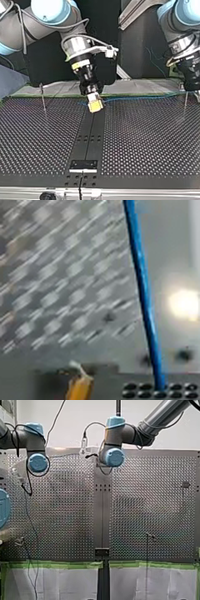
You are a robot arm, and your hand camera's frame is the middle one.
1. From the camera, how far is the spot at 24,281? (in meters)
Looks like 0.375 m.
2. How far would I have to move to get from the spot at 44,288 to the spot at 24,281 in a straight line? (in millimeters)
That's roughly 15 mm.
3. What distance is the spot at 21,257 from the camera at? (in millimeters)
It's about 374 mm away.
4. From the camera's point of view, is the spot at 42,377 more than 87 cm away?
No
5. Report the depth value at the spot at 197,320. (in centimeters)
Close to 39.0 cm.
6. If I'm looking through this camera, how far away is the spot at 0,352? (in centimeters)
Estimated at 37.4 cm.
